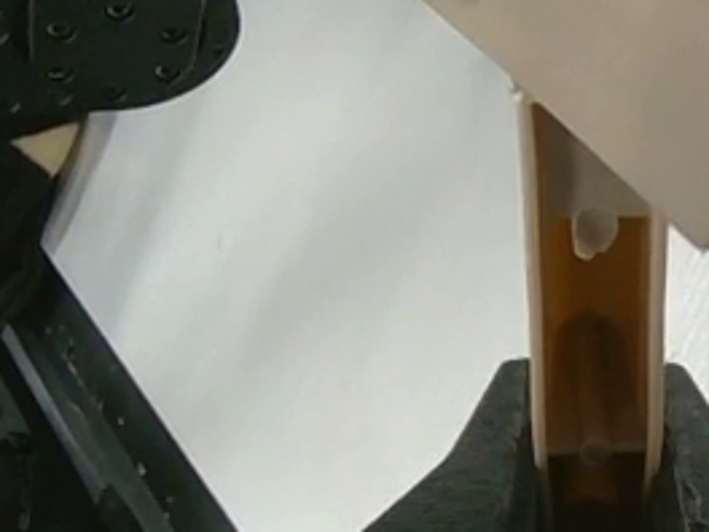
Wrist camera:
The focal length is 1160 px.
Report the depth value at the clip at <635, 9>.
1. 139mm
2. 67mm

2

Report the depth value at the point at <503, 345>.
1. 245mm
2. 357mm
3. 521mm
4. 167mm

2

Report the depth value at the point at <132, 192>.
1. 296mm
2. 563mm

2

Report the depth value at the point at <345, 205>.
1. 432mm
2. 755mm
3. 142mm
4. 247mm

1

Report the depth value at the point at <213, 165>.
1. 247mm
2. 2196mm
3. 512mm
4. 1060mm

3

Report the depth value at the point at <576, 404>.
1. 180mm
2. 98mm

2

